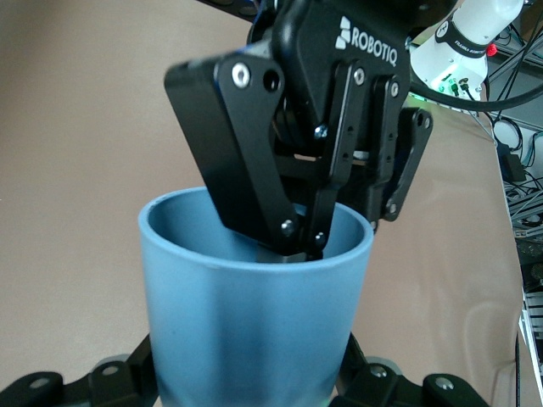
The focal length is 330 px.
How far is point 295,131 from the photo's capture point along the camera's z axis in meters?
0.122

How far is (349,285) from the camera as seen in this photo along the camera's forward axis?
0.097m

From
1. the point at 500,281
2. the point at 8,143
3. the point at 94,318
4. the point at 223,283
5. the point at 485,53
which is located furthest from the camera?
the point at 485,53

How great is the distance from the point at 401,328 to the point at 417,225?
220mm

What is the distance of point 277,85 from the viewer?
0.100 m

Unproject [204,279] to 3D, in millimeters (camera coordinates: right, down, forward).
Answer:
(-18, 18, 84)

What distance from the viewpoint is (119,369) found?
0.111 meters

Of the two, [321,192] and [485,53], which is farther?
[485,53]

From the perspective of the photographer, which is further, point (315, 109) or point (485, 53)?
point (485, 53)

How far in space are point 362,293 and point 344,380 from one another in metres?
0.520

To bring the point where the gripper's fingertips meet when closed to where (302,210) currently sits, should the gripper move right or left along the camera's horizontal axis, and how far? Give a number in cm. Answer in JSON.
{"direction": "right", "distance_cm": 2.1}

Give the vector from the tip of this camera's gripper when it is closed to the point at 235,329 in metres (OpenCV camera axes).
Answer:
(0.000, -0.029, -0.076)

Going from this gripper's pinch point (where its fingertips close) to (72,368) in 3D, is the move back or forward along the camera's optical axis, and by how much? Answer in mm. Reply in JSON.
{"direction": "forward", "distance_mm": 289}

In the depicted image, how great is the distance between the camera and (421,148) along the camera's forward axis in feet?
0.517

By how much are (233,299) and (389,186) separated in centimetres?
10.1

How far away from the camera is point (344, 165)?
11.9 cm

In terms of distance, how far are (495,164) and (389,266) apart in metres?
0.457

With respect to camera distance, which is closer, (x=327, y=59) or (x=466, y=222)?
(x=327, y=59)

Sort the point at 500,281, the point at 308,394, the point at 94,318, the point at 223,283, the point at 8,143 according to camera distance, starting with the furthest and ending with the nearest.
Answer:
the point at 500,281, the point at 8,143, the point at 94,318, the point at 308,394, the point at 223,283

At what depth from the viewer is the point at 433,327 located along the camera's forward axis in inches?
24.73

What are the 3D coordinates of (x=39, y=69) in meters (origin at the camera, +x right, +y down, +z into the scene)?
(-0.426, -0.249, 0.591)

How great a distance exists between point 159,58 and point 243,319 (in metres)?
0.713

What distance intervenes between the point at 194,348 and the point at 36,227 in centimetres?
53.4

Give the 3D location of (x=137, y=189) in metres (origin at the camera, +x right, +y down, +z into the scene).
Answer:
(-0.235, -0.031, 0.565)

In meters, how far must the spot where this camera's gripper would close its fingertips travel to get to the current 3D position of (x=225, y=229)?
0.058

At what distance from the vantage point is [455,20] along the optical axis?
78.5cm

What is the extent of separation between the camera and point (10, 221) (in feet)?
1.624
